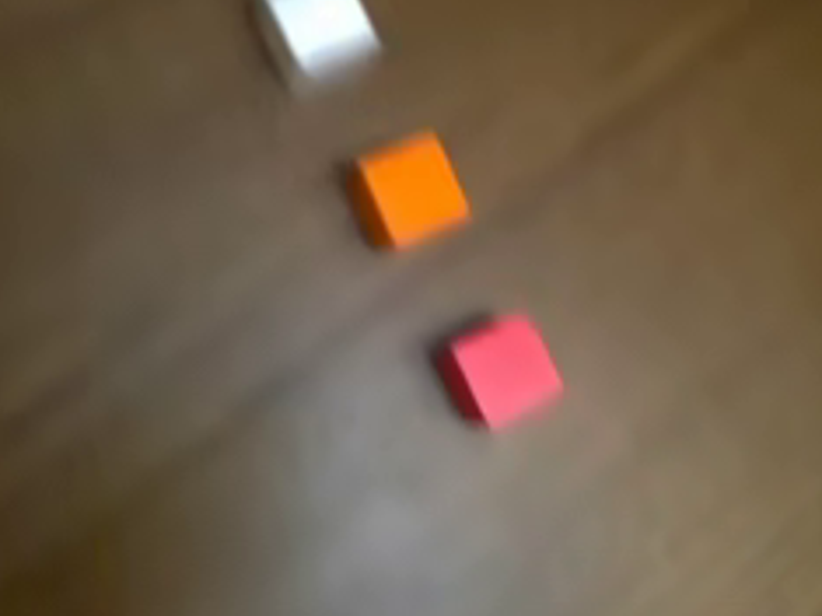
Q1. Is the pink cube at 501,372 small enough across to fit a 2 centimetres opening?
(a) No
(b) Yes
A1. (a)

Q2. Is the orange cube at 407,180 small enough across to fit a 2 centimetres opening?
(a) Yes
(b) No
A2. (b)

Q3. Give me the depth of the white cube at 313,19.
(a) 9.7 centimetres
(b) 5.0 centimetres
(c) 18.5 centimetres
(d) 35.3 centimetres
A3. (d)

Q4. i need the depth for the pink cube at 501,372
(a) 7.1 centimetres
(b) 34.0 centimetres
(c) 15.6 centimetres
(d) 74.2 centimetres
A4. (b)

